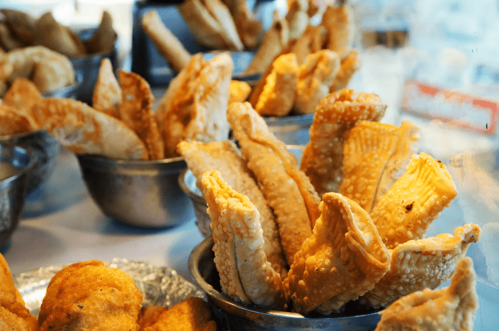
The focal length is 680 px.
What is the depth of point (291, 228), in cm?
63.4
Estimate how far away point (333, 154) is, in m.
0.694
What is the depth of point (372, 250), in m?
0.517
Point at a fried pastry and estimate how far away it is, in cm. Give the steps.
Location: (277, 176)
Edge pixels: (239, 102), (305, 238)
Span in pixels = √((305 - 239)² + (238 - 102)²) = 151 px
Actual span ≈ 14.7 cm
Distance from the camera = focal length · actual span / span in pixels = 680 · 14.7 / 151 = 66.2 cm
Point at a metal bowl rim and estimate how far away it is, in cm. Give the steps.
Location: (237, 305)
Edge pixels: (187, 263), (377, 313)
Span in pixels = √((377 - 187)² + (313 - 263)²) = 196 px
Actual span ≈ 17.6 cm
Distance from the camera = focal length · actual span / span in pixels = 680 · 17.6 / 196 = 61.1 cm
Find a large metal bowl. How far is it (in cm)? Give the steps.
Location: (137, 189)
Edge pixels: (82, 172), (191, 208)
Span in pixels = √((191 - 82)² + (208 - 172)²) = 115 px
Actual span ≈ 14.7 cm
Distance from the camera = focal length · actual span / span in pixels = 680 · 14.7 / 115 = 86.9 cm
